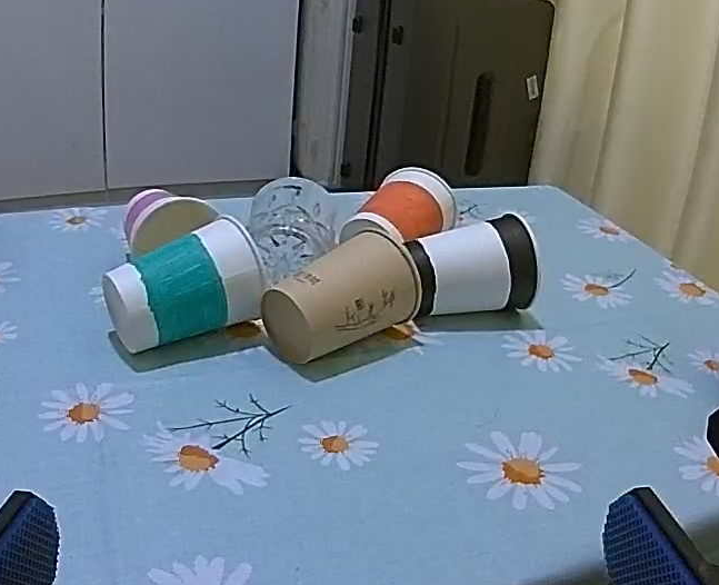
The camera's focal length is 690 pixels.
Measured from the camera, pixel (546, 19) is 1.36 metres away.
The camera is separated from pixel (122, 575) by 0.27 metres.
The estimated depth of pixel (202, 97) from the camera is 1.69 metres.
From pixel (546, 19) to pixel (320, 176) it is 0.71 metres.
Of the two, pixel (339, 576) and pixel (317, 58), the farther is pixel (317, 58).
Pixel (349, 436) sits 0.37 metres from the camera.
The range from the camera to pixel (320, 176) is 1.77 metres.
